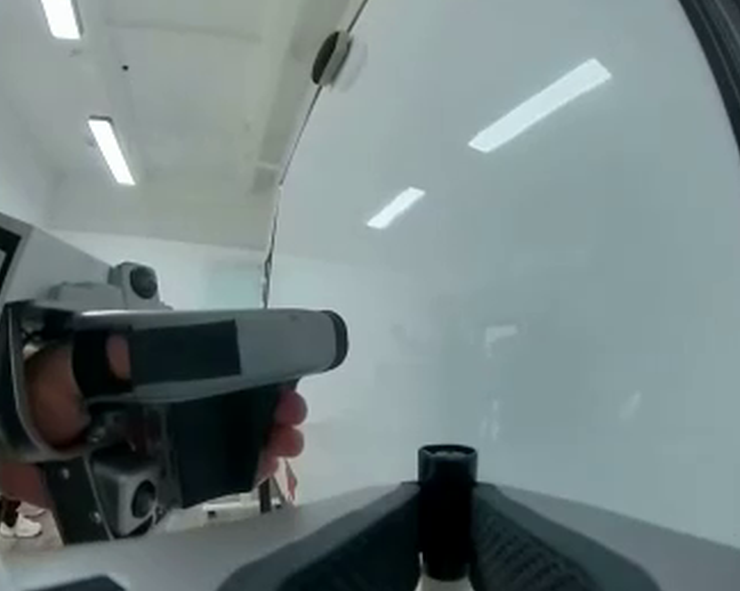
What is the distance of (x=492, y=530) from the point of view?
0.081m

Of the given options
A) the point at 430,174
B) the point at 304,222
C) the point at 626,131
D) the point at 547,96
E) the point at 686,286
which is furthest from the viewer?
the point at 304,222

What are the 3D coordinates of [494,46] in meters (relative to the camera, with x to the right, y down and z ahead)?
(0.070, -0.158, 0.182)

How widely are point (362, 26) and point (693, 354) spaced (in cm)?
62.6

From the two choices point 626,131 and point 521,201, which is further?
point 521,201

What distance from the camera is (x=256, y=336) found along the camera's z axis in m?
0.118

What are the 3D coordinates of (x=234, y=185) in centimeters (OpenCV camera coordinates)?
(-179.6, -142.7, 445.4)

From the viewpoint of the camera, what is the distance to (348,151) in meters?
0.457

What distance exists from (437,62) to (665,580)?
1.064 ft

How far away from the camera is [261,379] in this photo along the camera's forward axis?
0.386 ft

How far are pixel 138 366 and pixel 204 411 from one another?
4.2cm

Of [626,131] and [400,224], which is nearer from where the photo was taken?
[626,131]

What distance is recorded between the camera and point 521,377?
0.451 feet

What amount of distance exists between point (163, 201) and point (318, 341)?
491.0 cm

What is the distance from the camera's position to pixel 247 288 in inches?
174.01

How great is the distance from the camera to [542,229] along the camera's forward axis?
0.448 ft

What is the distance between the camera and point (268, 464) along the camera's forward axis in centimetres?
15.3

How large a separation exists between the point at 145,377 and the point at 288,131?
382.0cm

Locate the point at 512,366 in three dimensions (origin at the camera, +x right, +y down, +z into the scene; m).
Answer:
(0.064, 0.032, 0.144)

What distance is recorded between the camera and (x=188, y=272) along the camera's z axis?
13.670 feet

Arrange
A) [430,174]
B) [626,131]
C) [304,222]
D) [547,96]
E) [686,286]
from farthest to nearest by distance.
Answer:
1. [304,222]
2. [430,174]
3. [547,96]
4. [626,131]
5. [686,286]

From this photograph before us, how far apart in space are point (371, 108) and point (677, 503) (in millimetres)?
444
